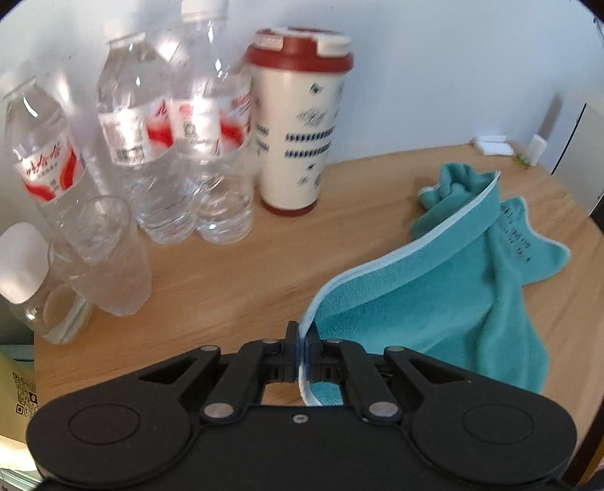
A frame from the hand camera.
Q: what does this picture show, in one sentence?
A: A black gripper is at the edge of a teal cloth on a wooden table, with bottles, a cup and other containers nearby.
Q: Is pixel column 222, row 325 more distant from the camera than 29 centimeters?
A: No.
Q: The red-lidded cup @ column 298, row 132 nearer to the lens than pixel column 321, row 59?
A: No.
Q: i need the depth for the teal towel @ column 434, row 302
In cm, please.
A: 22.9 centimeters.
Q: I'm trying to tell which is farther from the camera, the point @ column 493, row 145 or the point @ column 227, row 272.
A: The point @ column 493, row 145.
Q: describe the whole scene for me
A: A wooden table stands against a pale wall, with three clear plastic bottles, a patterned cup, a clear tumbler and a lidded jar grouped on the left. A teal cloth with white edging lies on the right, with a couple of small white items behind it. The black gripper reaches in from the bottom, with its jaws at the cloth's edge.
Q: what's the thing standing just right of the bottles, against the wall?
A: It's a white patterned cup with a red lid.
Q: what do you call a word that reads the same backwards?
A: a palindrome
